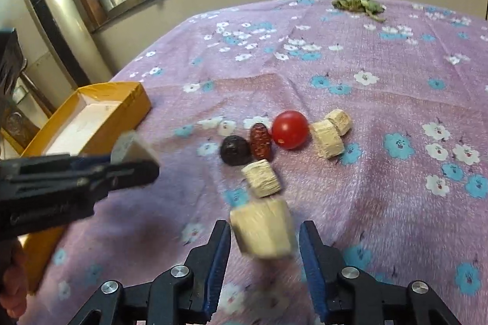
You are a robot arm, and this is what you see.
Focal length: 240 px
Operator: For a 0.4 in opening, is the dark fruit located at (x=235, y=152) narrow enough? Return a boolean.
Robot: False
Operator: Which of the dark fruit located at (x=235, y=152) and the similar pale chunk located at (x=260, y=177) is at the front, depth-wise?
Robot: The similar pale chunk
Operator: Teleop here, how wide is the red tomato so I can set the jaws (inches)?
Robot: Approximately 1.2 in
